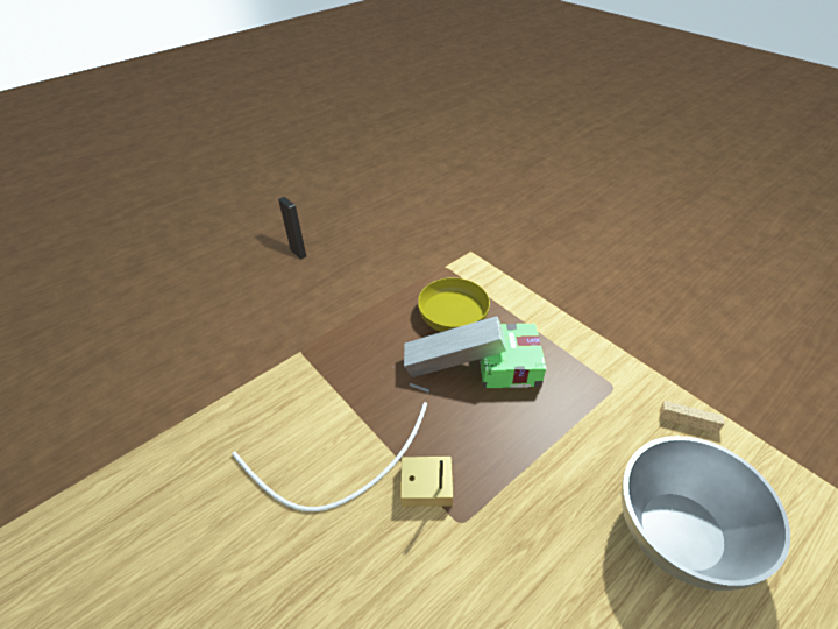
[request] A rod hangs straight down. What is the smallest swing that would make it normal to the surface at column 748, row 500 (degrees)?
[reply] 68 deg.
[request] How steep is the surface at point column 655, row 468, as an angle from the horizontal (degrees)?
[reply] 60 deg.
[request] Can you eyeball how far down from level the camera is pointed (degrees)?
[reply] 45 deg.
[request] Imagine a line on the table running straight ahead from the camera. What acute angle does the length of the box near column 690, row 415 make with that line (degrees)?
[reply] 69 deg.
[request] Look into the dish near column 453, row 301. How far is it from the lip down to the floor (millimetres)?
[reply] 26 millimetres.
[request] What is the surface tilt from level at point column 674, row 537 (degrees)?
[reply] 0 deg.
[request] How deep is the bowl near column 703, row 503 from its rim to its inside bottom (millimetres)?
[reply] 75 millimetres.
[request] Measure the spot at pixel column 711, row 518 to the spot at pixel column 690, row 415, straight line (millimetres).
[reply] 147 millimetres.
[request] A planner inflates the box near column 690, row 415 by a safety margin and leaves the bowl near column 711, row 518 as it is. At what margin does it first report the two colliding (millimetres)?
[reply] 88 millimetres.
